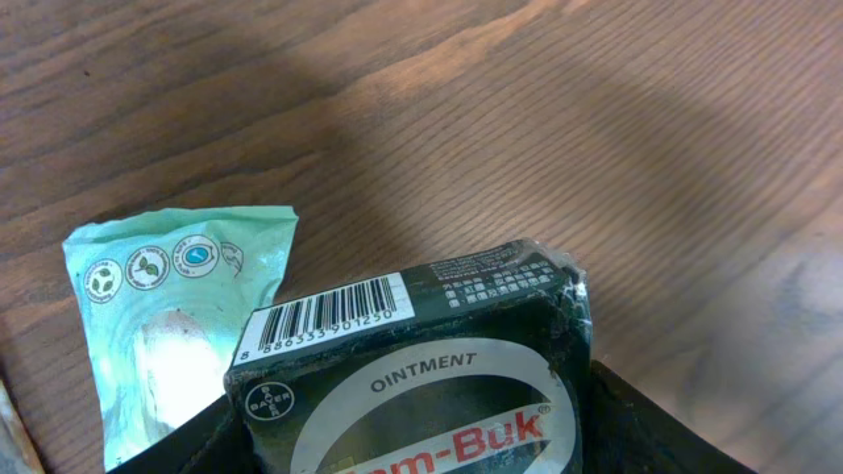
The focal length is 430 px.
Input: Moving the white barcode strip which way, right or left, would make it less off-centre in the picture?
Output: right
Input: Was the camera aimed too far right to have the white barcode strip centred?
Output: yes
